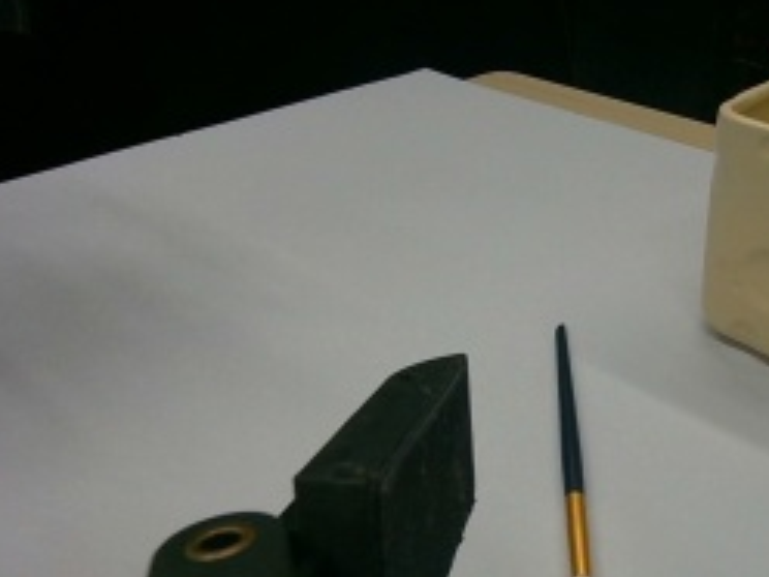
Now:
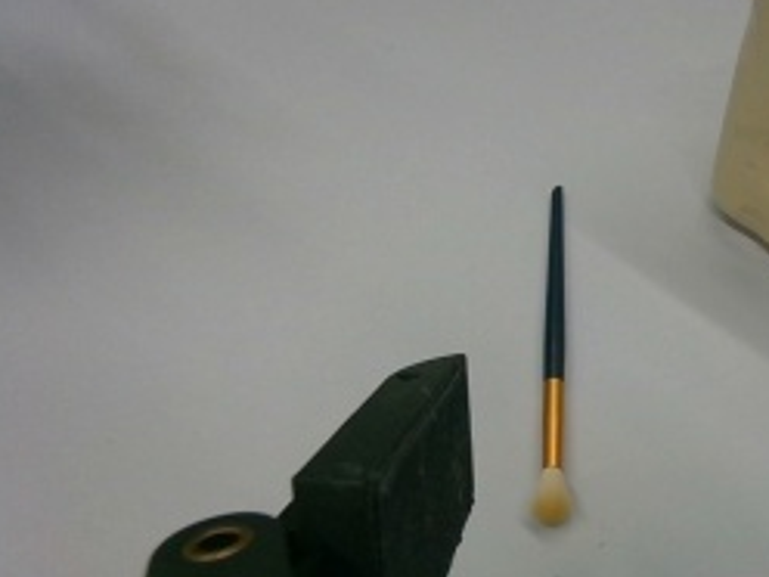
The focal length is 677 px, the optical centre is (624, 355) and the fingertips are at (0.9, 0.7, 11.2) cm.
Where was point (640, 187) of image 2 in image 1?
[637, 319]
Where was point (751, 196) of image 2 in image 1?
[740, 311]
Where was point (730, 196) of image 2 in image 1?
[720, 315]
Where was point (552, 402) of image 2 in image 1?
[575, 515]
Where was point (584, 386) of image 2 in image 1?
[604, 499]
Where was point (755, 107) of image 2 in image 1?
[731, 230]
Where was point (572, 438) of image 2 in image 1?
[597, 549]
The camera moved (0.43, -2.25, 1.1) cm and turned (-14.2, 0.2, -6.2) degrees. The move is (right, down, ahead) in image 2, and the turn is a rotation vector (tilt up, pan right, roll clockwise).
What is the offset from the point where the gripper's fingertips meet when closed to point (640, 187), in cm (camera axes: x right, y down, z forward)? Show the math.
Same point in image 1: (637, 319)
Lens distortion: small
With the camera's turn undone = (637, 319) rotated by (14.2, -0.2, 6.2) degrees = (649, 147)
Disparity in y = 147 - 187 = -40 px
Pixels from centre = 147 - 355 = -208 px
Depth = (focal length · move down - pixels from centre · move ahead) / disparity = (677 · (-2.25) - (-208) · 1.1) / (-40) = (-1523.25 - (-228.8)) / (-40) = -1294.45 / (-40) = 32.4 cm
Right of the camera = (x - centre x) · depth / focal length = (640 - 624) · 32.4 / 677 = 0.8 cm
Down from the camera = (y - centre y) · depth / focal length = (187 - 355) · 32.4 / 677 = -8.0 cm
Offset = (right, down, depth) - fingertips = (0.8, -8.0, 32.4) - (0.9, 0.7, 11.2) = (-0.1, -8.7, 21.2) cm
Would the fingertips close on that exact spot? no
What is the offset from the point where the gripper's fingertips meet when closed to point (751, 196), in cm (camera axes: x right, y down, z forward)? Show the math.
Same point in image 1: (740, 311)
Lens distortion: small
With the camera's turn undone = (740, 311) rotated by (14.2, -0.2, 6.2) degrees = (757, 150)
Disparity in y = 150 - 196 = -46 px
Pixels from centre = 150 - 355 = -205 px
Depth = (focal length · move down - pixels from centre · move ahead) / disparity = (677 · (-2.25) - (-205) · 1.1) / (-46) = (-1523.25 - (-225.5)) / (-46) = -1297.75 / (-46) = 28.2 cm
Right of the camera = (x - centre x) · depth / focal length = (751 - 624) · 28.2 / 677 = 5.3 cm
Down from the camera = (y - centre y) · depth / focal length = (196 - 355) · 28.2 / 677 = -6.6 cm
Offset = (right, down, depth) - fingertips = (5.3, -6.6, 28.2) - (0.9, 0.7, 11.2) = (4.4, -7.3, 17.0) cm
Would the fingertips close on that exact spot? no
